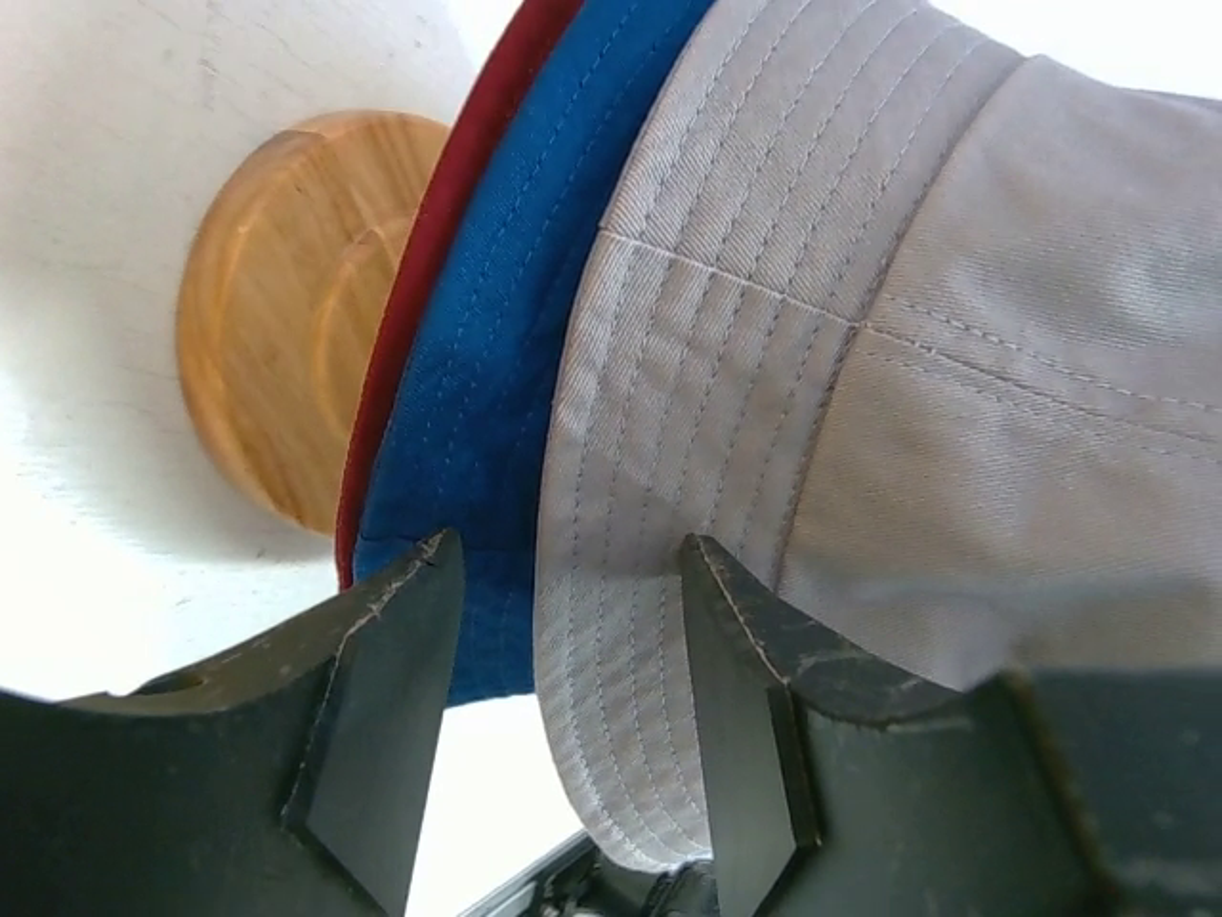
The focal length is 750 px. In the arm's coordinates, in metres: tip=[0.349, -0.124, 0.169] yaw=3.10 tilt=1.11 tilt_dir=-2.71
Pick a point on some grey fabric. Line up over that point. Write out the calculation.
Grey fabric: pixel (892, 348)
Going straight down, the gripper lands at: (569, 550)
Gap right in the image ~ 0.022 m
Gap up in the image ~ 0.044 m
Image right, in the arm's axes = (cos(yaw), sin(yaw)) = (cos(3.10), sin(3.10)) = (-0.999, 0.042)
Image up, in the arm's axes = (-sin(yaw), cos(yaw)) = (-0.042, -0.999)
Move = gap right * image right + gap up * image up = 0.022 * (-0.999, 0.042) + 0.044 * (-0.042, -0.999) = (-0.024, -0.043) m
Target = tip + move = (0.349, -0.124) + (-0.024, -0.043) = (0.325, -0.167) m
Distance to move = sqrt((-0.024)**2 + (-0.043)**2) = 0.049 m
Lined up before the move (within 0.02 m)? 0.049 >= 0.02, so no
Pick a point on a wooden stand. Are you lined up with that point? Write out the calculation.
Wooden stand: pixel (302, 234)
Going straight down, the gripper lands at: (569, 550)
Gap right in the image ~ 0.051 m (measured parallel to the ground, though from here the point appears left of the landing spot)
Gap up in the image ~ 0.044 m
Image right, in the arm's axes = (cos(yaw), sin(yaw)) = (cos(3.10), sin(3.10)) = (-0.999, 0.042)
Image up, in the arm's axes = (-sin(yaw), cos(yaw)) = (-0.042, -0.999)
Move = gap right * image right + gap up * image up = 0.051 * (-0.999, 0.042) + 0.044 * (-0.042, -0.999) = (-0.053, -0.042) m
Target = tip + move = (0.349, -0.124) + (-0.053, -0.042) = (0.296, -0.166) m
Distance to move = sqrt((-0.053)**2 + (-0.042)**2) = 0.068 m
Lined up (within 0.02 m)? 0.068 >= 0.02, so no
